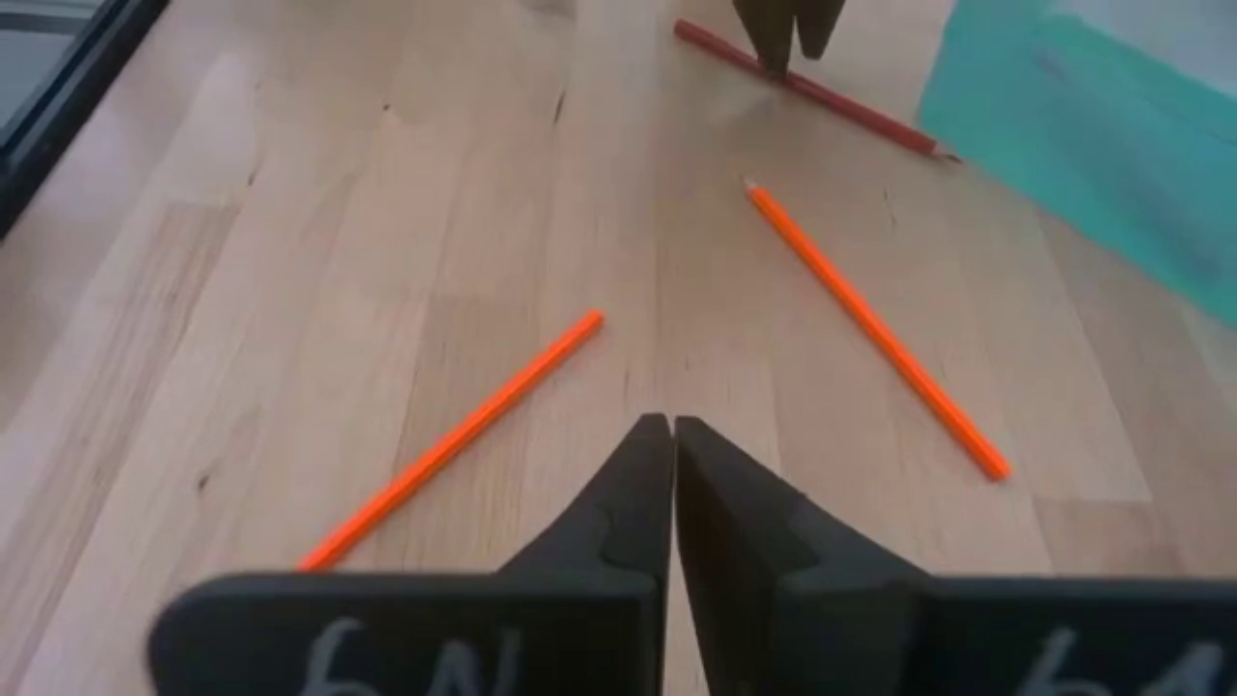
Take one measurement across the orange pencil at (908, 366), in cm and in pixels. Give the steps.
Actual span ≈ 16.8 cm
Opposite edges: (749, 181), (1004, 477)
Apparent span = √((1004 − 749)² + (477 − 181)²) = 391 px
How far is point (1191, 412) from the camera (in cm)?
25.1
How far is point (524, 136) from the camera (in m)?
0.319
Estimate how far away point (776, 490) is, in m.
0.076
